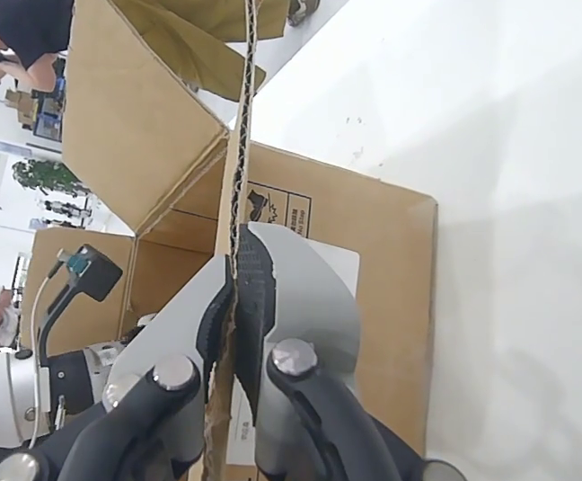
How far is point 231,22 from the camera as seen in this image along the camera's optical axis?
72.89 inches

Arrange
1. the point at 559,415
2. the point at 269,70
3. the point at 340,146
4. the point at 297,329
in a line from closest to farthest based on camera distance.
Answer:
1. the point at 297,329
2. the point at 559,415
3. the point at 340,146
4. the point at 269,70

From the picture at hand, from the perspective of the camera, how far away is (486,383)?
0.253 meters

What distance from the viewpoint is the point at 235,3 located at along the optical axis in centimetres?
183.0

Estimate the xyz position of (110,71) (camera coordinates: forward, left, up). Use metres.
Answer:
(0.279, 0.121, 0.113)

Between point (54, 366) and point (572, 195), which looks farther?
point (54, 366)

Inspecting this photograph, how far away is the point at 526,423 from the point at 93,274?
0.327 metres

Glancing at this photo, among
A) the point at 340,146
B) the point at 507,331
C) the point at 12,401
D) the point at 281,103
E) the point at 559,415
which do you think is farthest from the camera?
the point at 281,103

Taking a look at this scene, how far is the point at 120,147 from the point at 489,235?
284 millimetres

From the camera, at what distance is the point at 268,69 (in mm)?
2339

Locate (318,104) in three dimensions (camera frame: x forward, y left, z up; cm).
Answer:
(49.3, -2.6, 15.1)

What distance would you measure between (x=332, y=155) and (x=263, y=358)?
375mm

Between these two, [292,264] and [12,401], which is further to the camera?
[12,401]

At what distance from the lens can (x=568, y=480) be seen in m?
0.204

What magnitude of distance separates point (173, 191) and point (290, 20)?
1.997 meters

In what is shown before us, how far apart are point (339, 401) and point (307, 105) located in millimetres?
475

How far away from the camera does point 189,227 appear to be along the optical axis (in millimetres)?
432

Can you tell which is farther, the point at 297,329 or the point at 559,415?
the point at 559,415

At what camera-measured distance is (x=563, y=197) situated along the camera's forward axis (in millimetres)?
238

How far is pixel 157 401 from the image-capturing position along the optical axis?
7.7 centimetres

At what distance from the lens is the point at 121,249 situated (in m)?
0.453

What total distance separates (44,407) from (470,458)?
1.021ft

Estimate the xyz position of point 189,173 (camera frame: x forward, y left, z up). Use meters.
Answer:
(0.310, 0.077, 0.049)
